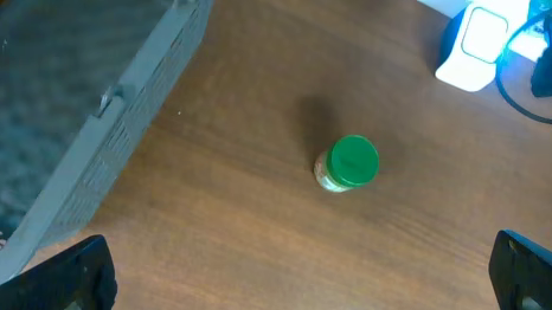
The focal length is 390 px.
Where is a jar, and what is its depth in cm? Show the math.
Position in the image: (346, 166)
Opposite edges: (336, 143), (357, 186)
Size in pixels = sqrt((357 - 336)^2 + (186 - 143)^2) = 48 px
Real size ≈ 6.0 cm
Distance from the camera = focal length * real size / size in pixels = 390 * 6.0 / 48 = 48.8 cm
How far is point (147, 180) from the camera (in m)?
0.509
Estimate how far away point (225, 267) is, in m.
0.502
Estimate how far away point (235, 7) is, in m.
0.624
